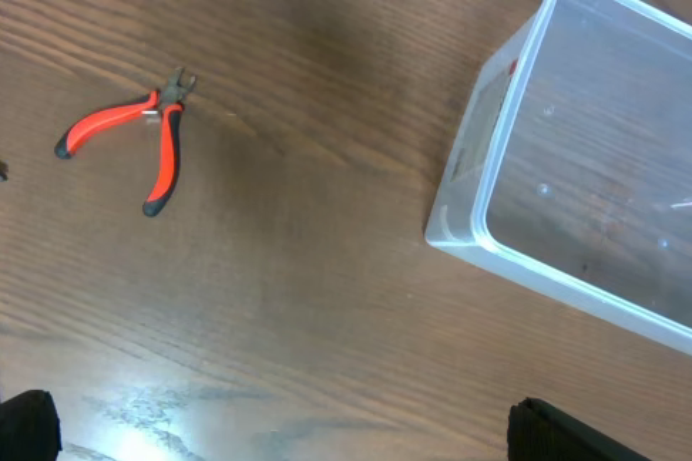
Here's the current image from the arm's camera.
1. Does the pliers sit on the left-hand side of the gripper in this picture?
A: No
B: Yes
B: Yes
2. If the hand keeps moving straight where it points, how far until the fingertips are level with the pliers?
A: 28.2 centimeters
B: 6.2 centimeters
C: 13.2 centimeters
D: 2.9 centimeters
A: 28.2 centimeters
